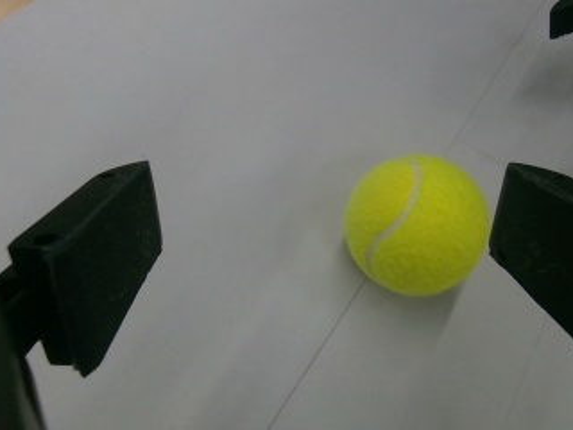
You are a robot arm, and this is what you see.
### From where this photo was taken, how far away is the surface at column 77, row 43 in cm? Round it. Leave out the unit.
27

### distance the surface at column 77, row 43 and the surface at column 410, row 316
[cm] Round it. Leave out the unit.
28

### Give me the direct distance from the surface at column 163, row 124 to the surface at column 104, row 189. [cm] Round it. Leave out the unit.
17

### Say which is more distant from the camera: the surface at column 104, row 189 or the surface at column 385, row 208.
surface at column 385, row 208

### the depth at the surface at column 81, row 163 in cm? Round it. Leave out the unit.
23

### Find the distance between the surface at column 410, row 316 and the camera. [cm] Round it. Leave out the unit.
20

